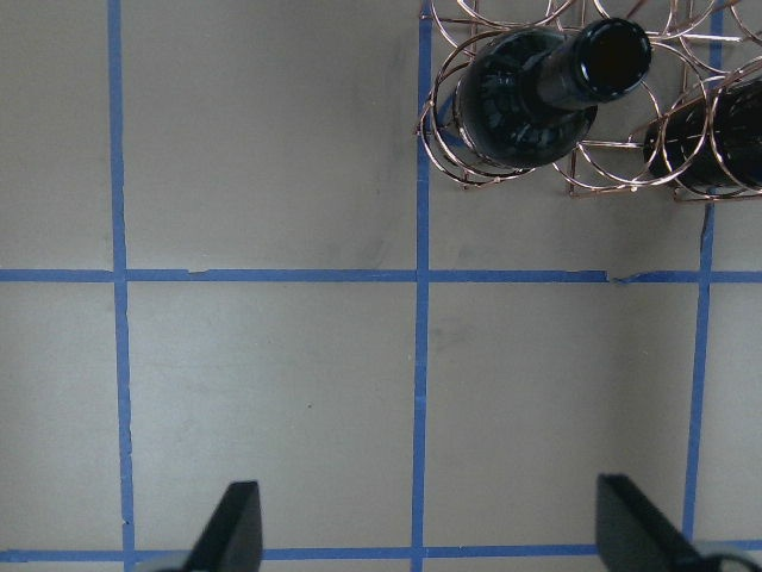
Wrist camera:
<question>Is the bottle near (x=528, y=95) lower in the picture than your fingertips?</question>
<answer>No.</answer>
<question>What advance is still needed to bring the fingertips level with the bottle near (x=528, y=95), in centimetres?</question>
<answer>10.0 cm.</answer>
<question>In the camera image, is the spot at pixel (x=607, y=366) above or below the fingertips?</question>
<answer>The spot at pixel (x=607, y=366) appears above the fingertips in the camera image.</answer>
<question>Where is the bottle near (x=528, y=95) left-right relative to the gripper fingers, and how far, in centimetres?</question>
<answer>Estimate: 5.2 cm right.</answer>
